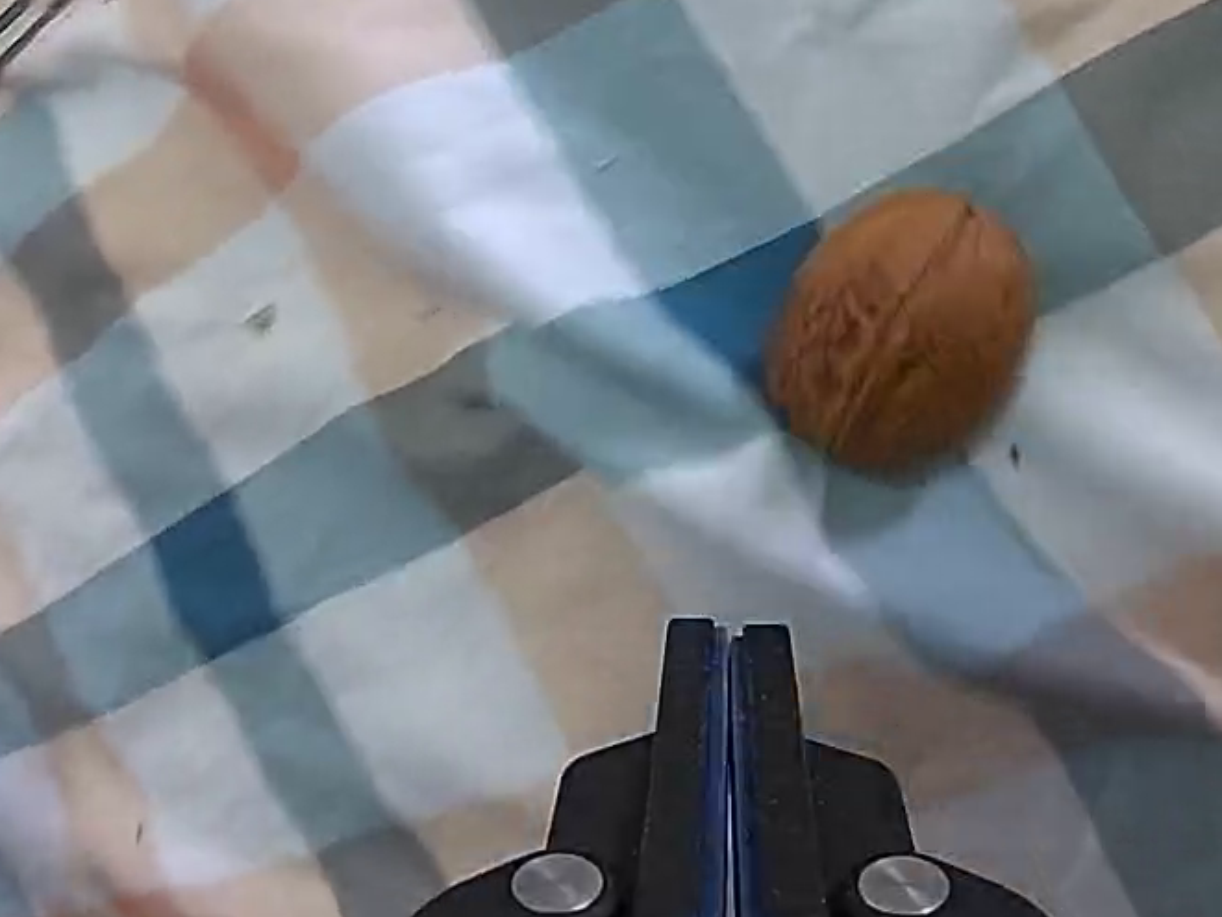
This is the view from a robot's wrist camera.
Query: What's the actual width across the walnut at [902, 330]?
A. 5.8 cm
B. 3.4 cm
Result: B
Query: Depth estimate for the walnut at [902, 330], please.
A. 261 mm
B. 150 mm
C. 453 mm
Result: B
